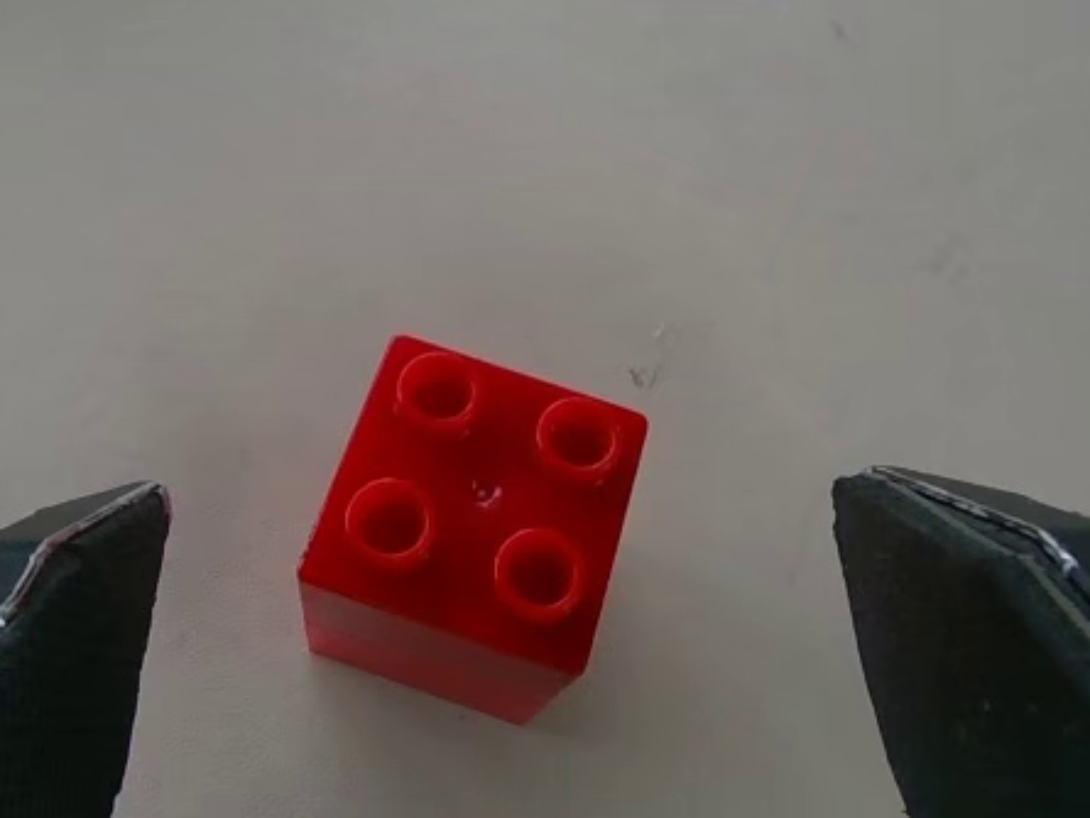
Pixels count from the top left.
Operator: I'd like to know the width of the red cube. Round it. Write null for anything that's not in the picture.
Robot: 3 cm
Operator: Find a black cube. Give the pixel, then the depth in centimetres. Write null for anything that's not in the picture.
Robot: null
